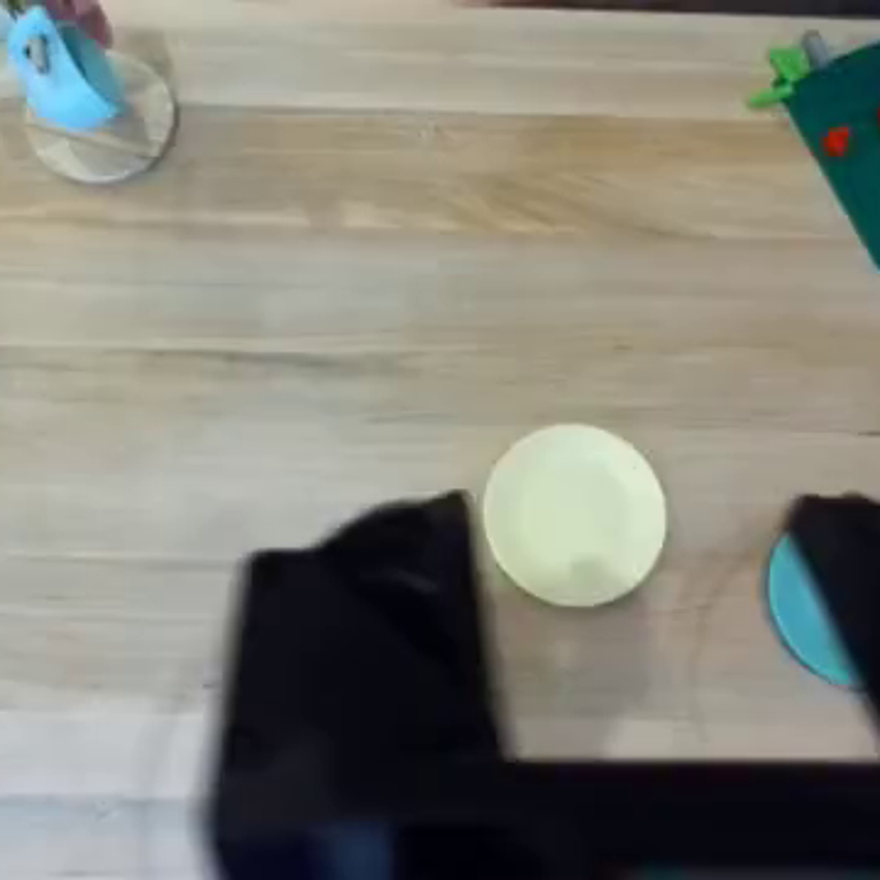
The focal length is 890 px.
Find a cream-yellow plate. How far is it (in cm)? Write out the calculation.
Location: (575, 499)
Edges: (485, 515), (666, 515)
Size in pixels = 666 - 485 = 181 px
Actual size ~ 11.3 cm
Depth = focal length * actual size / size in pixels = 890 * 11.3 / 181 = 55.6 cm
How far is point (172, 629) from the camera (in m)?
0.544
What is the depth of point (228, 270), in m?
0.599
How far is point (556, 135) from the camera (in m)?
0.627
